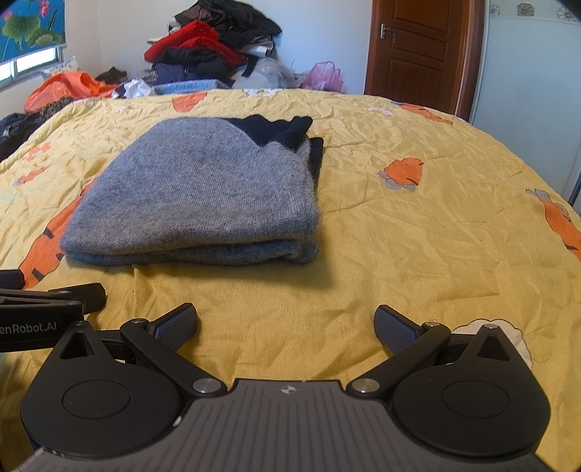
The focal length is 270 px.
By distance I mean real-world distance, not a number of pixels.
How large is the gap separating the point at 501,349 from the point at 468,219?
198 millimetres

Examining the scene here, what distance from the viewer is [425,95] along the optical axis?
1.93 m

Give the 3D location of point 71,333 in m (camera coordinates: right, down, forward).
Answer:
(-0.073, 0.030, 0.066)

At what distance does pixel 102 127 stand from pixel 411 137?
616 mm

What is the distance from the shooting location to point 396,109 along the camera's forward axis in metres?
0.55

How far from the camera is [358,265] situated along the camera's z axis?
6.91 inches

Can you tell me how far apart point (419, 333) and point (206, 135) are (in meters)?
0.26

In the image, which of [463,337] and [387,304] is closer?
[463,337]

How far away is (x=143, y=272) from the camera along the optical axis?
0.533 feet

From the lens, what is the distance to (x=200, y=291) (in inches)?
6.16

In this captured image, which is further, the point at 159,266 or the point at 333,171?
the point at 333,171

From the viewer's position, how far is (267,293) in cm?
15.7

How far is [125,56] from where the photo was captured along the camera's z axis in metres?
1.85

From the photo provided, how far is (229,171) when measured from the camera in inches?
9.05

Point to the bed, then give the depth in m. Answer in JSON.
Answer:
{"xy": [418, 232], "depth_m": 0.203}

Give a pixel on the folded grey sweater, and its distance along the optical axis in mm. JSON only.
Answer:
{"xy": [203, 192], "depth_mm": 204}

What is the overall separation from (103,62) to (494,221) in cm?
328.5

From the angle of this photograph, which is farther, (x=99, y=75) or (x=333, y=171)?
(x=99, y=75)

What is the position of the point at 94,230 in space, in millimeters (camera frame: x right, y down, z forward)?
(-143, -10, 164)
